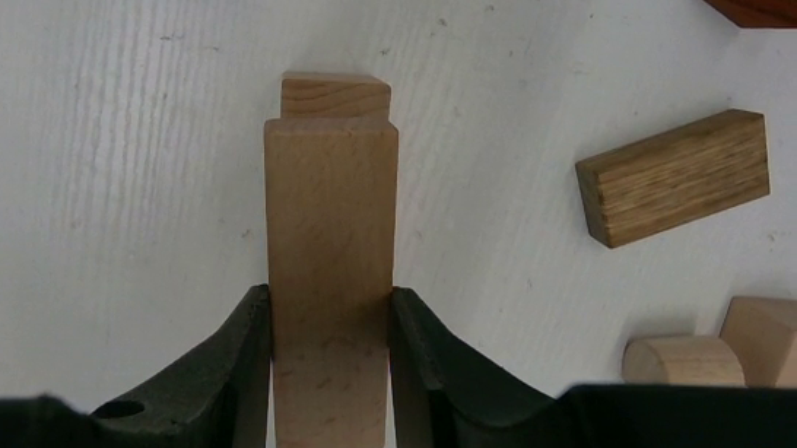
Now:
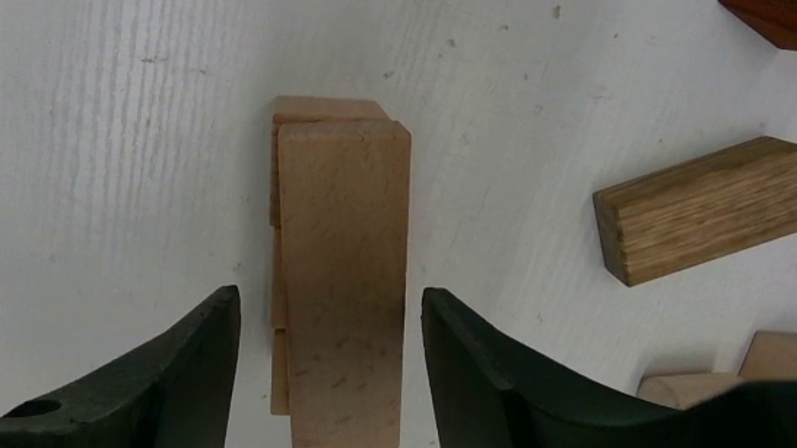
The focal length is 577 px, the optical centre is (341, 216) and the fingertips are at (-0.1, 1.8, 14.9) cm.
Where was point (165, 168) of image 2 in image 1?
[180, 139]
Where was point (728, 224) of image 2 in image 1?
[700, 188]
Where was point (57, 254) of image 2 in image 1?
[78, 221]
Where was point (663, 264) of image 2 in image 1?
[642, 227]
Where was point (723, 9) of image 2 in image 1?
out of view
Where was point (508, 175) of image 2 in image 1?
[497, 145]
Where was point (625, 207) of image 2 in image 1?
[604, 172]
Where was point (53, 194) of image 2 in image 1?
[75, 164]
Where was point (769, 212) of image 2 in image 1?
[738, 177]
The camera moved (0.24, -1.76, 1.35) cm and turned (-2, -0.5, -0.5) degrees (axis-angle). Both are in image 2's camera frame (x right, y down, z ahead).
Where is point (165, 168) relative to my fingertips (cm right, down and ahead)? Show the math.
Same point in image 1: (180, 139)
Lens distortion: small
Corrected for the turn = (180, 139) rotated by (2, 0.5, 0.5) degrees = (185, 117)
Shift in y = 117 - 168 = -51 px
Pixels from centre = 117 - 216 = -99 px
Depth = (focal length * move down - pixels from centre * move ahead) / shift = (577 * (-1.76) - (-99) * 1.35) / (-51) = (-1015.52 - (-133.65)) / (-51) = -881.87 / (-51) = 17.3 cm
Right of the camera = (x - centre x) * depth / focal length = (165 - 341) * 17.3 / 577 = -5.3 cm
Down from the camera = (y - centre y) * depth / focal length = (168 - 216) * 17.3 / 577 = -1.4 cm
Offset = (right, down, depth) - fingertips = (-5.3, -1.4, 17.3) - (-0.1, 1.8, 14.9) = (-5.2, -3.2, 2.4) cm
Would the fingertips close on that exact spot? no
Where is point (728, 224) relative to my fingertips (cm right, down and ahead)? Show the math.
Same point in image 1: (700, 188)
Lens distortion: small
Corrected for the turn = (700, 188) rotated by (2, 0.5, 0.5) degrees = (708, 171)
Shift in y = 171 - 224 = -53 px
Pixels from centre = 171 - 216 = -45 px
Depth = (focal length * move down - pixels from centre * move ahead) / shift = (577 * (-1.76) - (-45) * 1.35) / (-53) = (-1015.52 - (-60.75)) / (-53) = -954.77 / (-53) = 18.0 cm
Right of the camera ~ 12.2 cm
Down from the camera ~ 0.3 cm
Offset = (right, down, depth) - fingertips = (12.2, 0.3, 18.0) - (-0.1, 1.8, 14.9) = (12.3, -1.5, 3.1) cm
Would the fingertips close on that exact spot? no
